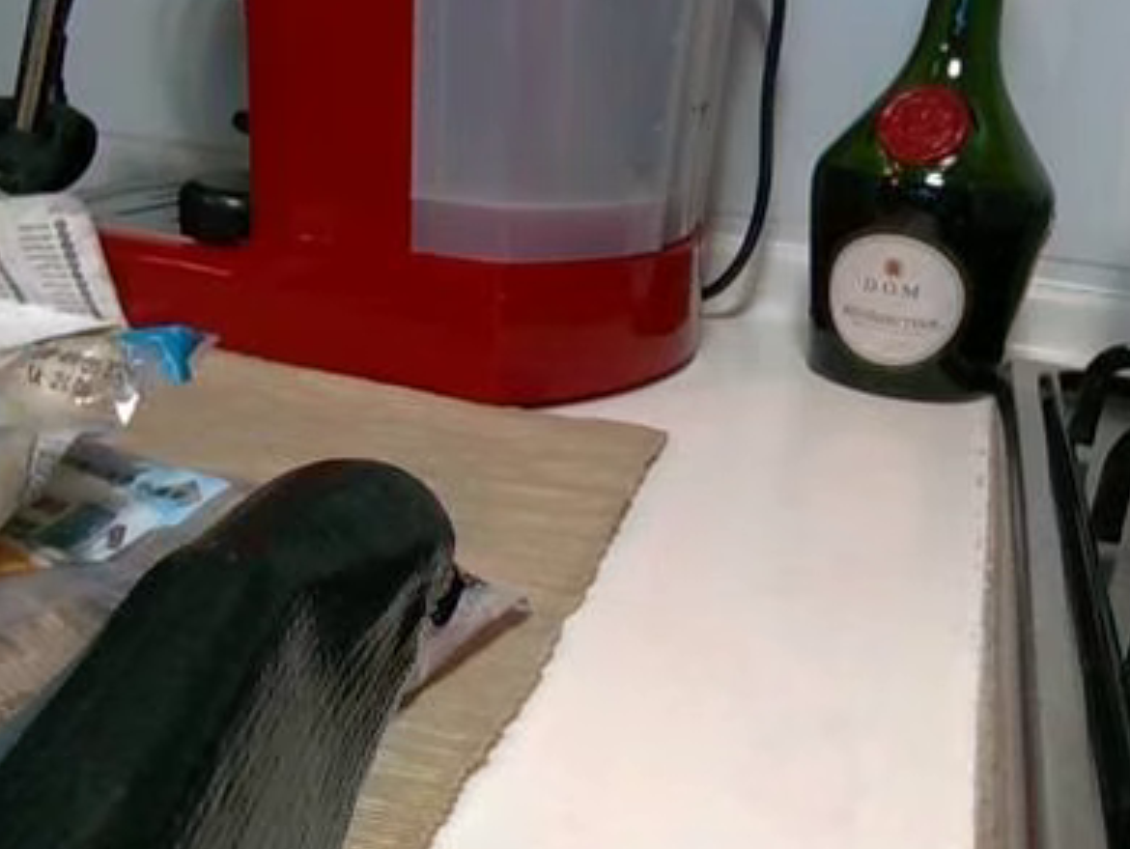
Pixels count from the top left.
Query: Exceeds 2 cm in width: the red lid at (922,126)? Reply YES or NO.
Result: YES.
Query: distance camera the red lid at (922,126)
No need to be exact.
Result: 45 cm.
